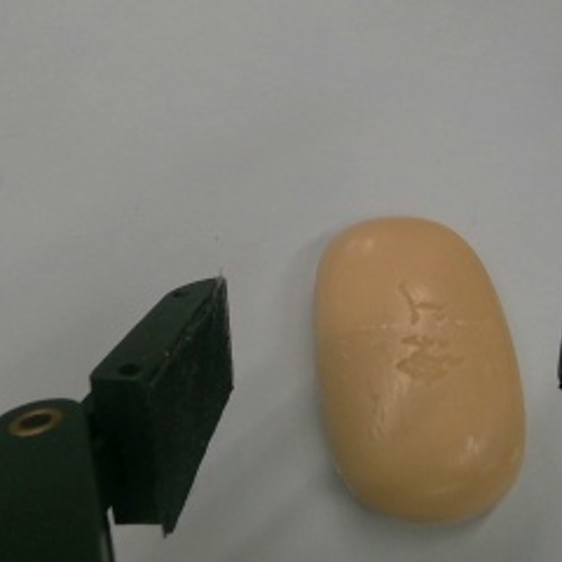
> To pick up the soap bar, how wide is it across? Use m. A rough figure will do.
0.05
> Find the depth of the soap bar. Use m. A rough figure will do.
0.13
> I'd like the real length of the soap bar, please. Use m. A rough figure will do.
0.09
